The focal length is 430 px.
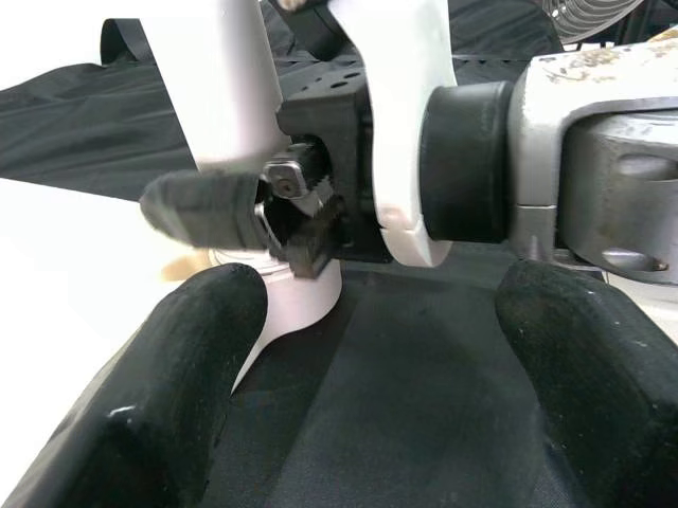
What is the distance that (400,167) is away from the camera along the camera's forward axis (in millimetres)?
100

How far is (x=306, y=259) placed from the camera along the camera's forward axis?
0.111 metres

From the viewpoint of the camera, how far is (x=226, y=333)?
79mm

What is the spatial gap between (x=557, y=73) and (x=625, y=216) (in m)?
0.034

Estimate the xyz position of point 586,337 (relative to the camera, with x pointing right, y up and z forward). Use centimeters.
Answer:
(3.9, -1.4, 6.8)

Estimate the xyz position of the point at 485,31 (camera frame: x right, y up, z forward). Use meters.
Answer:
(0.151, 0.232, 0.452)

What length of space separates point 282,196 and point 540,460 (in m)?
0.119

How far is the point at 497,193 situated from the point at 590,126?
0.022 meters

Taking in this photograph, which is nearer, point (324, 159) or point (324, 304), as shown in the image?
point (324, 159)

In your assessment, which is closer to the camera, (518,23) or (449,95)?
(449,95)

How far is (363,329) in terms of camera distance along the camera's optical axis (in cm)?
18.9

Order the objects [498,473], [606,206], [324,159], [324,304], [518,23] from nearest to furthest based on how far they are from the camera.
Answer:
[606,206] → [324,159] → [498,473] → [324,304] → [518,23]

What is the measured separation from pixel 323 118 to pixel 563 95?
5.3cm

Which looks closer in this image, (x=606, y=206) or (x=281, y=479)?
(x=606, y=206)

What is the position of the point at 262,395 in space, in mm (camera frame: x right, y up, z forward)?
(-32, -58, 173)

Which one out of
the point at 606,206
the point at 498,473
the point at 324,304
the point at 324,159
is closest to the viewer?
the point at 606,206

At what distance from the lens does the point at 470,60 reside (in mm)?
418

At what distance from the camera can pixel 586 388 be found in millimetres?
68

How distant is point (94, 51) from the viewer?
55.7 cm

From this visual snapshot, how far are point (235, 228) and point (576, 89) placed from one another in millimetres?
84

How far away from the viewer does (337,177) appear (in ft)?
0.359

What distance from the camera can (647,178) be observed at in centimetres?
8.2

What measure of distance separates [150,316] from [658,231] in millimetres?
97
